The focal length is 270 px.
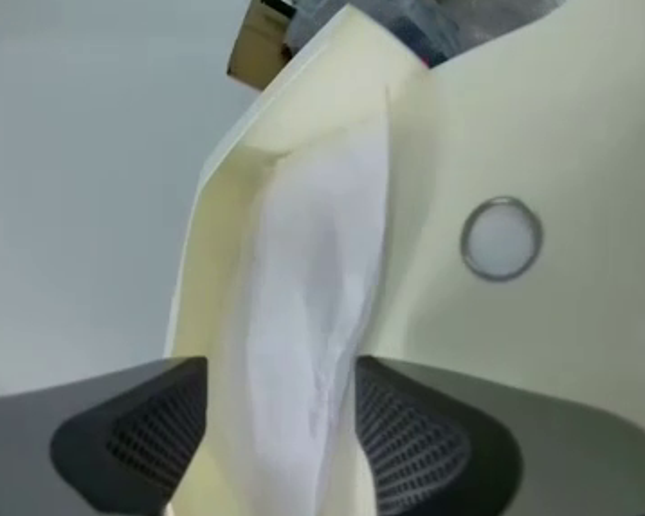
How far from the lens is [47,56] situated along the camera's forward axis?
1.545ft

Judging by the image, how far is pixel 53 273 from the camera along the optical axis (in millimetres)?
548

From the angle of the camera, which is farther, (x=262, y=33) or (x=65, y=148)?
(x=262, y=33)

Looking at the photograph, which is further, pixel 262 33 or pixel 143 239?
pixel 262 33

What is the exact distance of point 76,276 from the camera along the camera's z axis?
59.2cm

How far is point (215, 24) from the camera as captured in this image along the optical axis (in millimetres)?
882

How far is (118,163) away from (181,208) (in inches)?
10.08

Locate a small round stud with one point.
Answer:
(503, 240)

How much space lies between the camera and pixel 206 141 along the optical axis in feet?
2.826

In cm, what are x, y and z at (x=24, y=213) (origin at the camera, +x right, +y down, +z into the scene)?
(-83.6, -10.0, 48.6)

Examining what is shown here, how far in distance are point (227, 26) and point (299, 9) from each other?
0.374 meters

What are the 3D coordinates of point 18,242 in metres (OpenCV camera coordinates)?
(-0.840, -0.013, 0.479)

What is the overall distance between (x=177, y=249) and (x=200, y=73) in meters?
0.708

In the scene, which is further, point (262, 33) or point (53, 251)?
point (262, 33)

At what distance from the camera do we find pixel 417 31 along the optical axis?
2.893 feet

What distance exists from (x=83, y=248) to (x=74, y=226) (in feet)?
0.234

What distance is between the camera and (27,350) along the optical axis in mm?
491

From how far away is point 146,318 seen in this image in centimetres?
72.5
